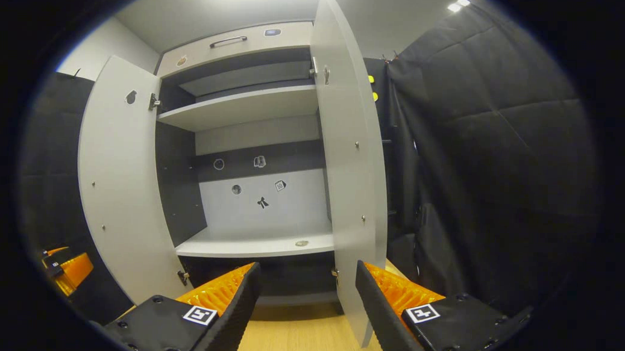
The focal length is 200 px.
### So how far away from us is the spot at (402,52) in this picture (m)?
~0.889 m

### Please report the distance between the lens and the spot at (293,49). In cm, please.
~44.2 cm

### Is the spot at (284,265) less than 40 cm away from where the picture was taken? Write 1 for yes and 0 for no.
0

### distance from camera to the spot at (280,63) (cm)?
~52.7 cm

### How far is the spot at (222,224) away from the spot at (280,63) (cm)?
~73.9 cm

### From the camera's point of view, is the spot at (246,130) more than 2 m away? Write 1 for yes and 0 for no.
0

